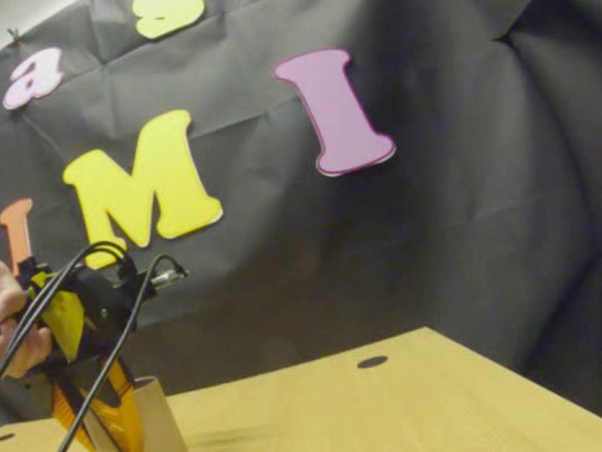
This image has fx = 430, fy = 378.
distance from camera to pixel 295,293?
77 centimeters
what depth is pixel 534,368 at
67 centimeters
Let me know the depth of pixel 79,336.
28 centimeters
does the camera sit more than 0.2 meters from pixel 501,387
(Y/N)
Y
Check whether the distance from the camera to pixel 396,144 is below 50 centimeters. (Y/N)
N
